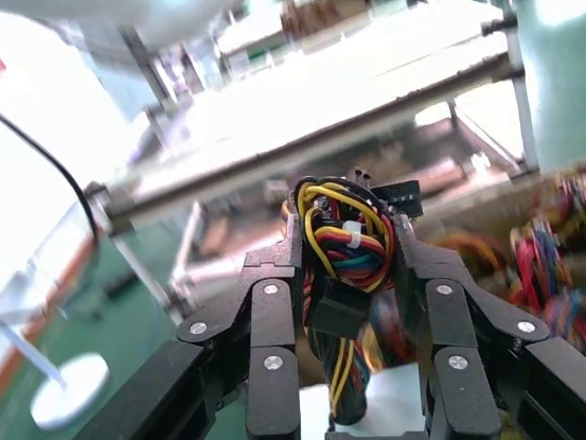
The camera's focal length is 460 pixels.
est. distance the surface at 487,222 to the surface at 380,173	3.8 feet.
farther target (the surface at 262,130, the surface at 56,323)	The surface at 56,323.
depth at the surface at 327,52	4.9 feet.
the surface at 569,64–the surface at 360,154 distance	5.3 feet.
